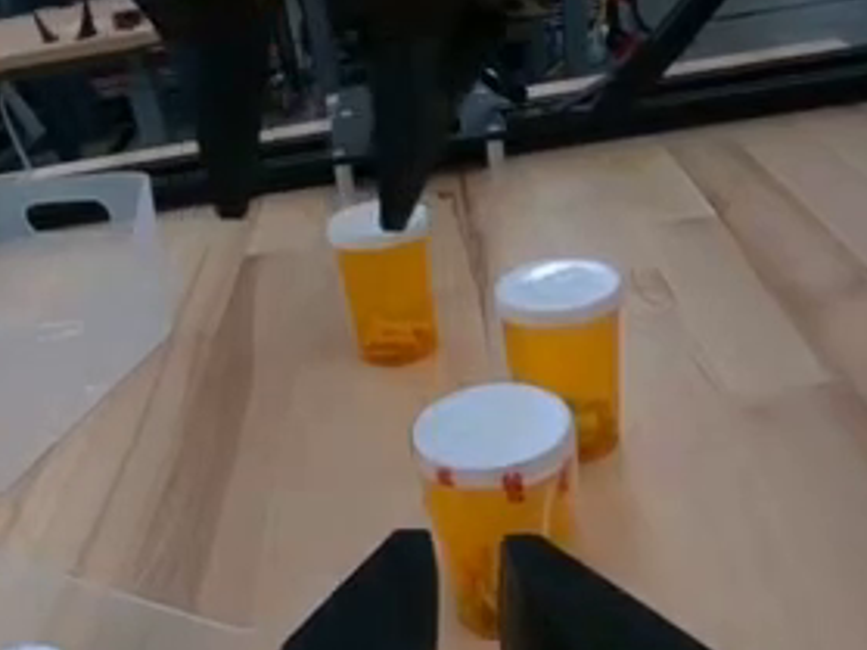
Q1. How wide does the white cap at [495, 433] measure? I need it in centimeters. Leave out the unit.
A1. 4.5

